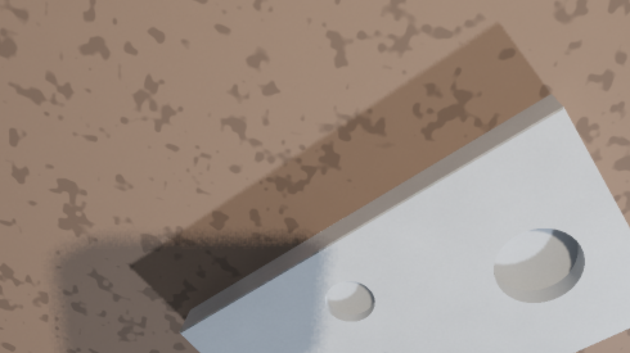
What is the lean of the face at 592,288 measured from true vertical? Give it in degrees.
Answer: 90°
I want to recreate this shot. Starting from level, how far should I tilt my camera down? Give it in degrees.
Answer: 65°
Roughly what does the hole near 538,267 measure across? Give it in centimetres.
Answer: 3 centimetres
